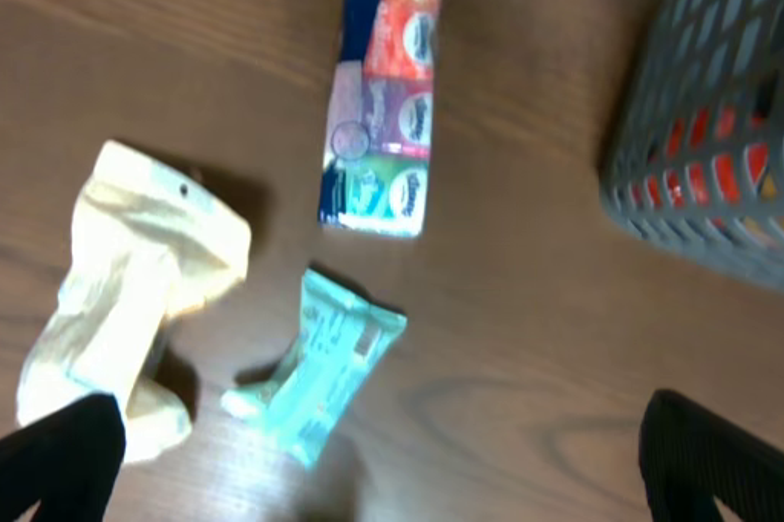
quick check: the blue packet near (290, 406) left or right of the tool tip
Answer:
Left for the blue packet near (290, 406).
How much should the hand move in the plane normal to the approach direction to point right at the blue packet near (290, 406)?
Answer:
The gripper should go 1.9 in left and 7.3 in down.
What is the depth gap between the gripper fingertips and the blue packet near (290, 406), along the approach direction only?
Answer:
Approx. 7.8 in.
